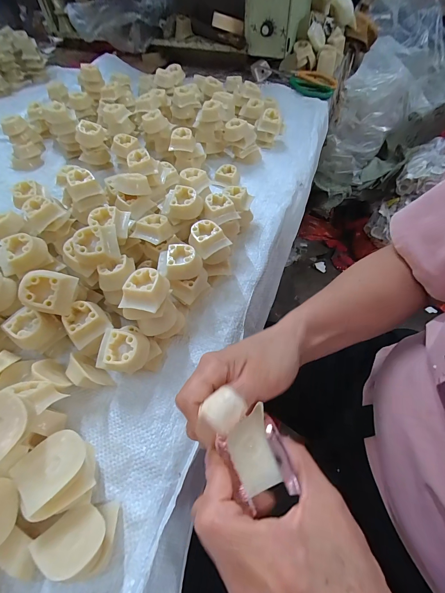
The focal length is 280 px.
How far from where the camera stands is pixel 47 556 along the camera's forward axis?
18.3 centimetres

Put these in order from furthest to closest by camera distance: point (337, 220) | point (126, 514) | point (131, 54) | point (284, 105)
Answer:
point (337, 220)
point (131, 54)
point (284, 105)
point (126, 514)

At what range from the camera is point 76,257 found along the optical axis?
0.296m

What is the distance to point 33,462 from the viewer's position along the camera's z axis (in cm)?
20.5

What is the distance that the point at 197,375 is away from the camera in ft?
0.638

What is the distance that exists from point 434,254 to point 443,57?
4.771 feet

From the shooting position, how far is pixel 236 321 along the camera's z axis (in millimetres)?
324

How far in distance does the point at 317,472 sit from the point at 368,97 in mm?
1263

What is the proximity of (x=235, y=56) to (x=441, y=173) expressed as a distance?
2.808 feet

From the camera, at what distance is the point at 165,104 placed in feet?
1.720

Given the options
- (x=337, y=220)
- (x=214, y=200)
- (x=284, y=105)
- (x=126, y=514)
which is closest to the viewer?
(x=126, y=514)

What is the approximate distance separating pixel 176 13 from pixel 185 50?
0.077 m

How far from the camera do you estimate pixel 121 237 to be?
313 millimetres

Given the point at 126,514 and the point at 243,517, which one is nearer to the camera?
the point at 243,517

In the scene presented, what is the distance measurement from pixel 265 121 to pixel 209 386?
0.480 metres

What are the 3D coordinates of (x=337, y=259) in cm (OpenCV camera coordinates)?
(52.4, -17.0, 129.6)

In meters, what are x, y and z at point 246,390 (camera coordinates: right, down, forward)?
(0.015, 0.060, 0.178)

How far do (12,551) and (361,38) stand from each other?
47.53 inches

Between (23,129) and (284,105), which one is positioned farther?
(284,105)

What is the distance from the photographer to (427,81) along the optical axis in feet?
3.854

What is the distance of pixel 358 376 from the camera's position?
366mm

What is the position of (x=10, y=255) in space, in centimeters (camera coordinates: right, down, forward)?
(-21.7, -4.2, 28.9)

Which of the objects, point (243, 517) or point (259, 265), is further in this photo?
point (259, 265)
